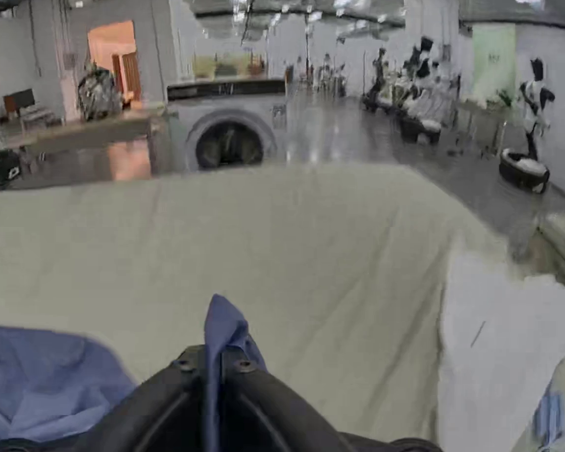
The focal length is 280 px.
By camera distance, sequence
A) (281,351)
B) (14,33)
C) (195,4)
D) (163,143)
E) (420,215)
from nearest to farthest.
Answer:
(281,351) < (420,215) < (163,143) < (14,33) < (195,4)

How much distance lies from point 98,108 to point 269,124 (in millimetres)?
855

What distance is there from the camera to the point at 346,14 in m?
5.916

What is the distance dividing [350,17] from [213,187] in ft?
25.359

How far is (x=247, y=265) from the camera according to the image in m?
0.472

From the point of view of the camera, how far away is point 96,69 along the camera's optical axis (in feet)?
3.369

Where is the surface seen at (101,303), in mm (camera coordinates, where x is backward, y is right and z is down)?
(-363, -281, 126)

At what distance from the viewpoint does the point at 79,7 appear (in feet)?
12.066

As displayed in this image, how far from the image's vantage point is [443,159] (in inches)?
129.74

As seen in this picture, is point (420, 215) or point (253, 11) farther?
point (253, 11)

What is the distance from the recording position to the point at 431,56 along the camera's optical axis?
3.208 metres

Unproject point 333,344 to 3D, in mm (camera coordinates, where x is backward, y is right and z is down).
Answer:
(-347, 73, 153)

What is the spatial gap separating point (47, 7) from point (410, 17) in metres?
7.780

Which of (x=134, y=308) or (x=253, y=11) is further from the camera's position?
(x=253, y=11)

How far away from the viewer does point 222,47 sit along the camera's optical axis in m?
6.178

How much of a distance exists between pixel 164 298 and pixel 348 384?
0.951 feet

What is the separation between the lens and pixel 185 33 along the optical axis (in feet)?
18.509

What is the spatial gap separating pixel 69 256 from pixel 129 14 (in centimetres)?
646.1

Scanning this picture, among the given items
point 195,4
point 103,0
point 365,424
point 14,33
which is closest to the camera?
point 365,424

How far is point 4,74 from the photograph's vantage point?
9.277ft

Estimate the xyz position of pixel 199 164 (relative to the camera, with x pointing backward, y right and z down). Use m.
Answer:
(-1.388, -0.424, -0.325)

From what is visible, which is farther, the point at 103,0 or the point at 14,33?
the point at 103,0

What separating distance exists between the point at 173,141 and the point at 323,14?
7.040m
